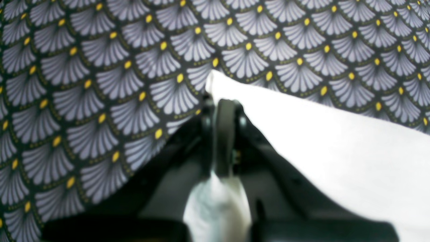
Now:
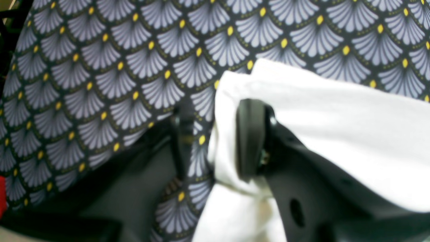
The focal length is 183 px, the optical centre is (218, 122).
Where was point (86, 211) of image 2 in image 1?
on the gripper
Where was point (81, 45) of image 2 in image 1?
out of view
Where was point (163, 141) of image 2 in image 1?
on the gripper
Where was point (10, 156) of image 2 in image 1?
out of view
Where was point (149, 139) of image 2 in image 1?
on the gripper
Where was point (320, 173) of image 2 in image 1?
on the gripper
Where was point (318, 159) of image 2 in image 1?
on the gripper
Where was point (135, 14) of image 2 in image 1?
out of view
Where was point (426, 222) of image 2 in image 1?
on the gripper
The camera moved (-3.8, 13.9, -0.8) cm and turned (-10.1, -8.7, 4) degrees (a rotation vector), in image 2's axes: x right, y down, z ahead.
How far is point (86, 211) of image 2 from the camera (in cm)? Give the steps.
In image 1: it moves with the camera, so can't triangulate
Depth by eye ≈ 4.7 cm
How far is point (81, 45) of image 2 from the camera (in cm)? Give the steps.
In image 1: out of view, so can't triangulate
Depth by eye ≈ 13.4 cm
